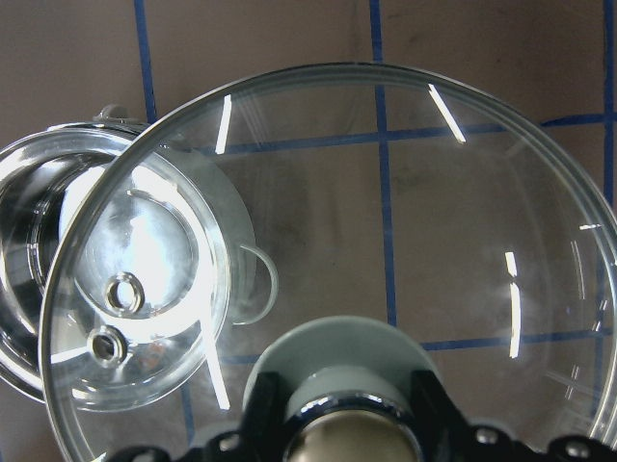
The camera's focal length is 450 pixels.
[INFO] nearer of the spot at (75, 274) and the spot at (305, 416): spot at (305, 416)
[INFO] the spot at (376, 29) depth value (millimetres): 458
[INFO] the spot at (590, 36) depth from viewpoint (millimetres): 455
[INFO] direct distance the spot at (75, 274)–the spot at (305, 416) (millimetres): 139
[INFO] the spot at (223, 285) depth (millimetres): 359
[INFO] the spot at (383, 402) camera distance (millimetres): 127
[INFO] Euclidean distance the spot at (473, 15) to the spot at (376, 29) (millimetres): 100
[INFO] distance camera to the spot at (473, 15) (millimetres): 454
